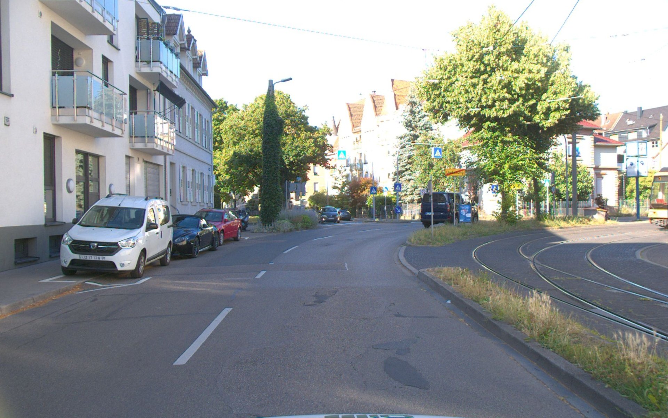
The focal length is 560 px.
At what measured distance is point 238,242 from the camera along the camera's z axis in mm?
26187

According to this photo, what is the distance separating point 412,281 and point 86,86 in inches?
412

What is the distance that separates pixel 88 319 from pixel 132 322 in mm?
969

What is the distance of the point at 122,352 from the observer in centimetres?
657

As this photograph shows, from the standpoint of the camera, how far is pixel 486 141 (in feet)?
104

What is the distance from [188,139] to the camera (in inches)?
1275

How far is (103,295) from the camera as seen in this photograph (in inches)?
441

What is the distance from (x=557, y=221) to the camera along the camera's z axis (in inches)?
1329

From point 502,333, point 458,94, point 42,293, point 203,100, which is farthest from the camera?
point 203,100

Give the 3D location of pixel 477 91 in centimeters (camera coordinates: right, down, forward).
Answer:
(729, -572, 2962)

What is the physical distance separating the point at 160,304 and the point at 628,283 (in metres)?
8.58

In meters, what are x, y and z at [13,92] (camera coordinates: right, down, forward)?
(-7.88, -2.60, 13.58)

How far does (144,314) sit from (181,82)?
23.8 metres

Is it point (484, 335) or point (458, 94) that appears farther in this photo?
point (458, 94)

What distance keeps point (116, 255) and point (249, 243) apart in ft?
41.1

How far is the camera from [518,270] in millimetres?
13100

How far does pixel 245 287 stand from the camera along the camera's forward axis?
11.3 m

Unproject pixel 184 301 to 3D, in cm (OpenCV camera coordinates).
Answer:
(-276, 163, 1003)

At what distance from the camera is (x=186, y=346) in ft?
22.2

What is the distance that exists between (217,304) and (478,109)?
936 inches

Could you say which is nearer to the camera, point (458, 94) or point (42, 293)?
point (42, 293)

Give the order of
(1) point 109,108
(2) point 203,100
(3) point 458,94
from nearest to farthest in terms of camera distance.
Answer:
(1) point 109,108 → (3) point 458,94 → (2) point 203,100

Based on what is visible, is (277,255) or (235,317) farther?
(277,255)
